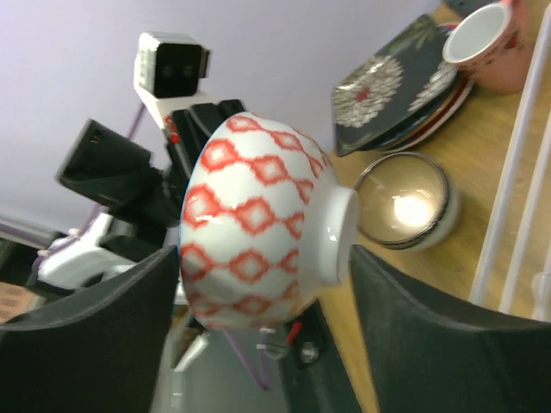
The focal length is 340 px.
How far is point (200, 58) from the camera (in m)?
0.266
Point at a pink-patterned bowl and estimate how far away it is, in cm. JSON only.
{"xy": [269, 227], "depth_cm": 13.6}
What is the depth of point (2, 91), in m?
0.567
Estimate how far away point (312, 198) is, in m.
0.146
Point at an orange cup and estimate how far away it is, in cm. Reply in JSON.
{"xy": [488, 47], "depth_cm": 33.9}
